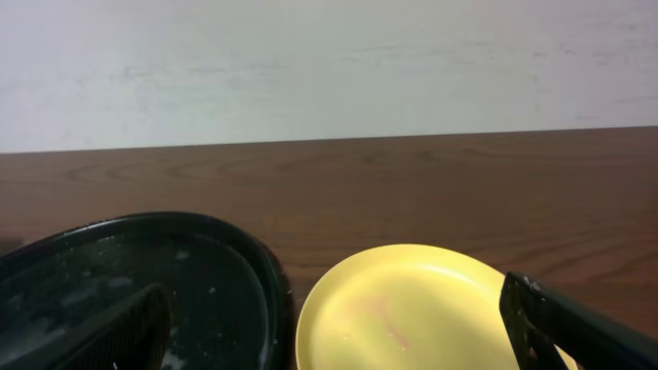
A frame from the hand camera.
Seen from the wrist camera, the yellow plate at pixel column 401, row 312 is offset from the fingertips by 6.2 centimetres to the right.
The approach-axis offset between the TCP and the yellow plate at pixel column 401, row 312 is 13.7 centimetres.
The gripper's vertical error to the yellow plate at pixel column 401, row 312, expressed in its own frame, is 14.3 centimetres down.
